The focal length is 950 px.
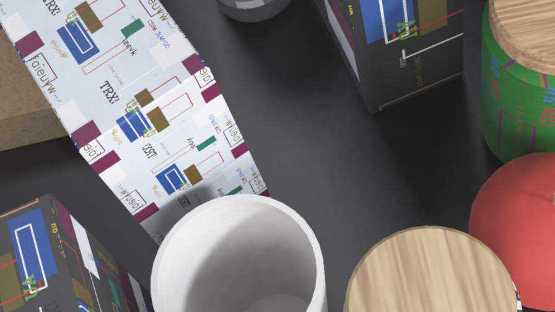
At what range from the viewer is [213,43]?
58.6cm

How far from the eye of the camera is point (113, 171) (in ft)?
1.284

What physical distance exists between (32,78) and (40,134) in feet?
0.114

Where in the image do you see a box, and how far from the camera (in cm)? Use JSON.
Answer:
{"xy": [135, 103], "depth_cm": 37.3}

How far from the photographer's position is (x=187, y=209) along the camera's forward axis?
45.0 centimetres

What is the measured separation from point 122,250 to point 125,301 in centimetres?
12.3

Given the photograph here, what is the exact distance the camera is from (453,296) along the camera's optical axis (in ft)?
1.286

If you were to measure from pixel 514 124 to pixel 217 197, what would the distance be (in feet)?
0.488

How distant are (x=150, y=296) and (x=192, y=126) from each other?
0.380 feet

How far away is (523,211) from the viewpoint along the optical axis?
0.431m

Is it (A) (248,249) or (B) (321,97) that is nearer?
(A) (248,249)

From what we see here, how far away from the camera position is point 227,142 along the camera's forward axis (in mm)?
425

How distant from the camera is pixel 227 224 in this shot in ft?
1.431

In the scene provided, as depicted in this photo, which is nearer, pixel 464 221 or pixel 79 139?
pixel 79 139

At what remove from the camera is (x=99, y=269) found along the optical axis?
39.3 cm

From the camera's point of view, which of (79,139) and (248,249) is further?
(248,249)

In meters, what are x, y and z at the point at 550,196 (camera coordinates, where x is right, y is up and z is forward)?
(0.124, -0.018, 0.430)

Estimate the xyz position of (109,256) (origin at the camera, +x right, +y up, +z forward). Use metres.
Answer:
(-0.074, -0.045, 0.423)
